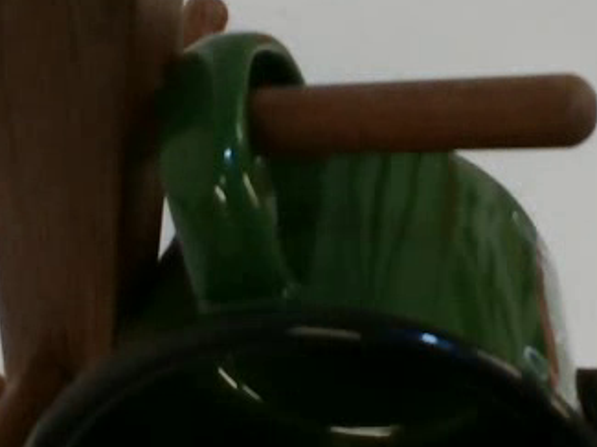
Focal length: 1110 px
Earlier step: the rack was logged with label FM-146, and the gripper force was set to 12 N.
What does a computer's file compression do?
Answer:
It reduces the amount of storage space a file takes up.
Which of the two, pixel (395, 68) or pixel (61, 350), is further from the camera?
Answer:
Farther: pixel (395, 68)
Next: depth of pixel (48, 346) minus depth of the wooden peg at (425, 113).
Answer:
It's 4.8 centimetres farther away.
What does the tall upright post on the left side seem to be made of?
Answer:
It seems to be made of wood.
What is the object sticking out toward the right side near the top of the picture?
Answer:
It is a rounded wooden peg.
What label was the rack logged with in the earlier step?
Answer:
The rack was logged with label FM-146.
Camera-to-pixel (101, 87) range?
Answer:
Somewhere near 14.0 centimetres.
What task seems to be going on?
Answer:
Handling mugs on a mug rack
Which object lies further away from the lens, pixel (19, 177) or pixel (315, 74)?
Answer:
It's pixel (315, 74).
